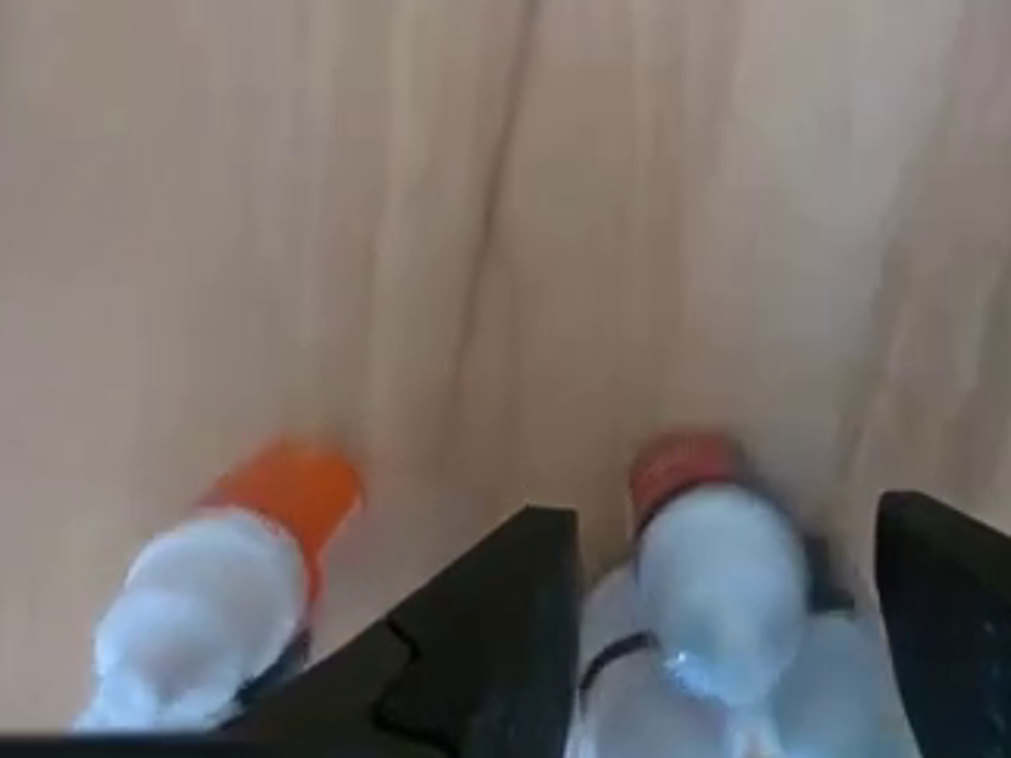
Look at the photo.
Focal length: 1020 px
**Can you estimate how wide the small white-capped bottle located at (724, 574) actually is?**
18 millimeters.

**what is distance of the small white-capped bottle located at (724, 574) to the camera**
107 millimeters.

